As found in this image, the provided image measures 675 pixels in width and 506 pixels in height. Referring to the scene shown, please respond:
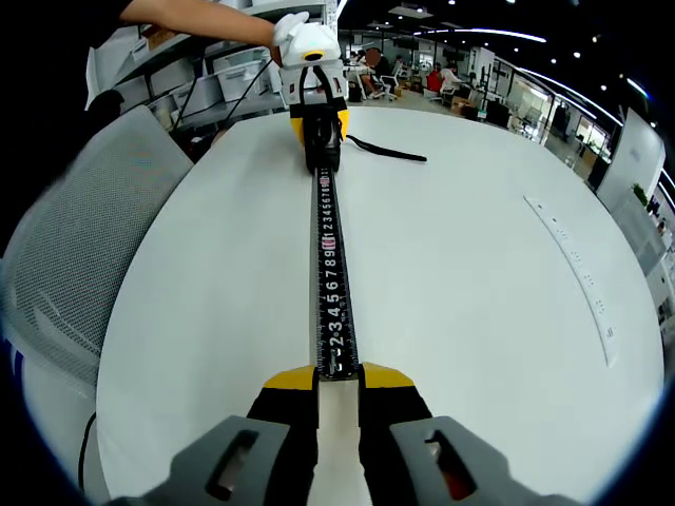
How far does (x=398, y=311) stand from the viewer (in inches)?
6.22

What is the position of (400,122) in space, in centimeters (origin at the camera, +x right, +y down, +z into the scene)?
(13.5, -31.5, 42.9)

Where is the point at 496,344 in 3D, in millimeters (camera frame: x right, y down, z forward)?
(122, 66, 135)

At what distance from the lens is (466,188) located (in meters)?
0.262

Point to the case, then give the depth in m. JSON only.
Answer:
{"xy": [322, 159], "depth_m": 0.254}

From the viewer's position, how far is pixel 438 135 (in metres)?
0.390

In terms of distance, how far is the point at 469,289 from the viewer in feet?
0.547

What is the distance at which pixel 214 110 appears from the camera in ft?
2.984

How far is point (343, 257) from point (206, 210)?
7.62 inches

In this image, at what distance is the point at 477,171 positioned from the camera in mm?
298

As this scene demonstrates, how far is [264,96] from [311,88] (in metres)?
0.264

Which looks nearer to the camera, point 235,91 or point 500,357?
point 500,357

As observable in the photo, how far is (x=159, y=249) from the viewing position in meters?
0.202

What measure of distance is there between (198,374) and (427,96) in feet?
18.191

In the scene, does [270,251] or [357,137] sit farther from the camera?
[357,137]

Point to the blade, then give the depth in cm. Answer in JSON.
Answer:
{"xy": [332, 285], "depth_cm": 15.8}

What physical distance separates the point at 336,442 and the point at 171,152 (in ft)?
1.603

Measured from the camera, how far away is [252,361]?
0.135 metres

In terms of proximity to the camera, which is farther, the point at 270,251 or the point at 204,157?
the point at 204,157
